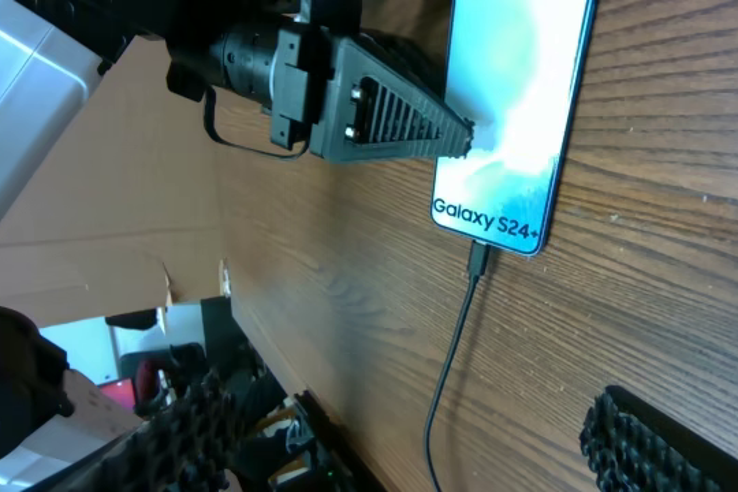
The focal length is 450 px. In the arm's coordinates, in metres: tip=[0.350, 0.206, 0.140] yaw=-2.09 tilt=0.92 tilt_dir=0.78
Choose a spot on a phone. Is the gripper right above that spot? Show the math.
Phone: at (517, 38)
Where the gripper would land: (704, 281)
Error right in the picture ~ -0.101 m
Error up in the picture ~ 0.113 m
Picture right, in the arm's axes = (cos(yaw), sin(yaw)) = (cos(-2.09), sin(-2.09)) = (-0.496, -0.868)
Picture up, in the arm's axes = (-sin(yaw), cos(yaw)) = (0.868, -0.496)
Move = error right * picture right + error up * picture up = -0.101 * (-0.496, -0.868) + 0.113 * (0.868, -0.496) = (0.148, 0.032) m
Goal = tip + move = (0.350, 0.206) + (0.148, 0.032) = (0.498, 0.238) m
Length of the move = sqrt(0.148**2 + 0.032**2) = 0.151 m
Lined up (within 0.02 m)? 0.151 >= 0.02, so no
